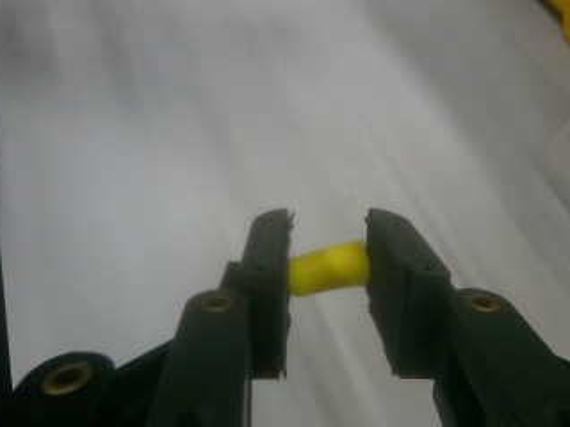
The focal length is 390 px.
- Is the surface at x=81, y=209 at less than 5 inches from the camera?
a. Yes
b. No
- b
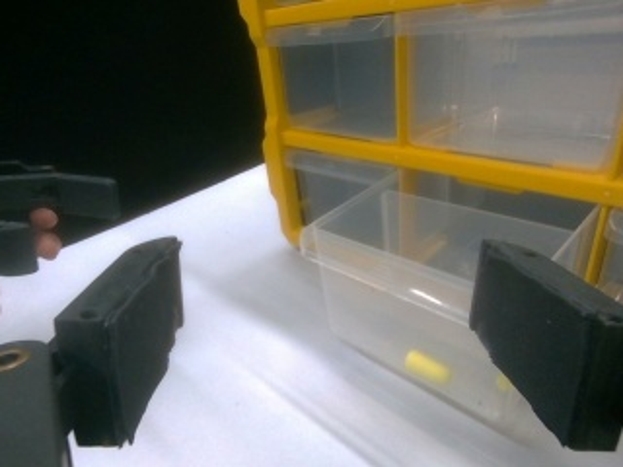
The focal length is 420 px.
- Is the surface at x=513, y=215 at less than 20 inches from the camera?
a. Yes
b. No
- a
